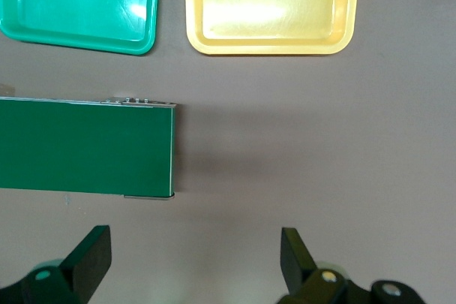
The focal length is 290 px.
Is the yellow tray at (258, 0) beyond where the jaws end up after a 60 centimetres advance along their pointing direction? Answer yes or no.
No.
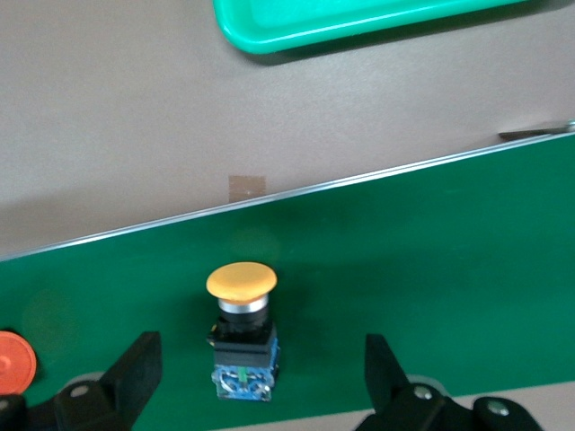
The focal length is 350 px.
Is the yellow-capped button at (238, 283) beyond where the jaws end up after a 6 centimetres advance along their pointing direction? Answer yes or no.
No.
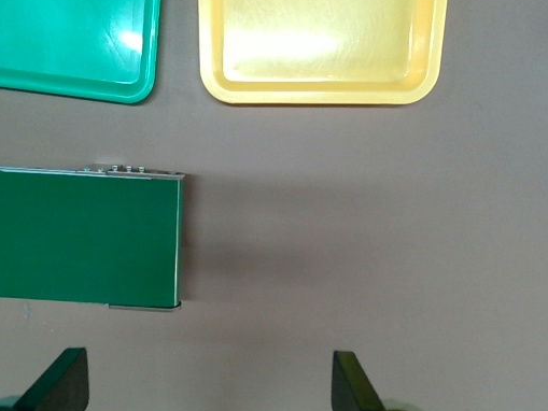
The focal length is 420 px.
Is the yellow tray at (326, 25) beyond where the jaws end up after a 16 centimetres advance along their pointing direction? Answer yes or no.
Yes.
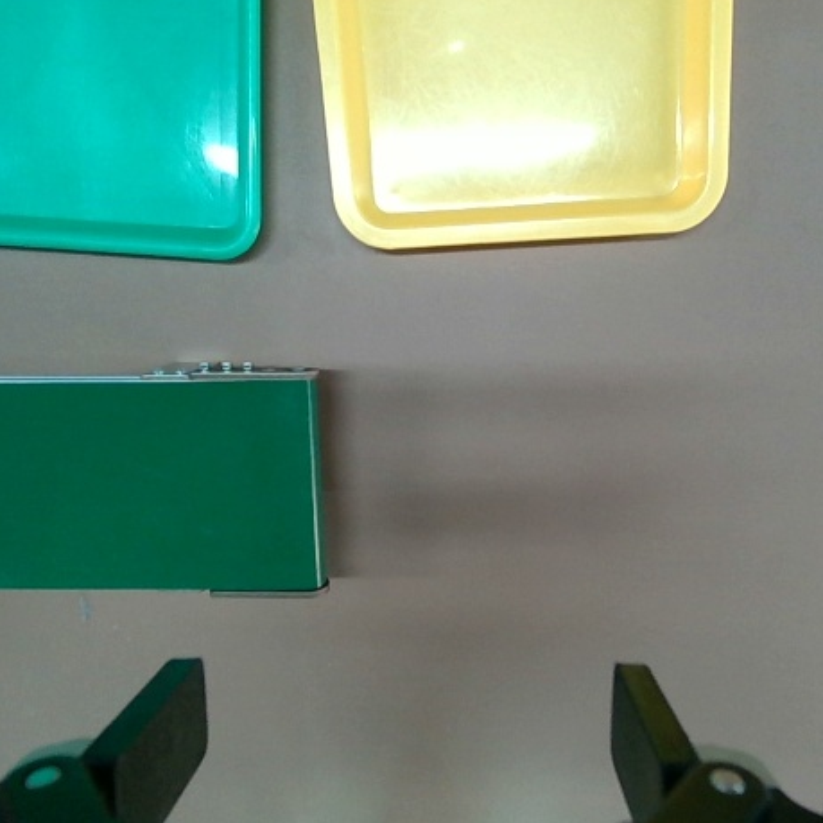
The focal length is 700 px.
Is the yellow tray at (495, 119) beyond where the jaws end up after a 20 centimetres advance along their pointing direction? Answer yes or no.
Yes.
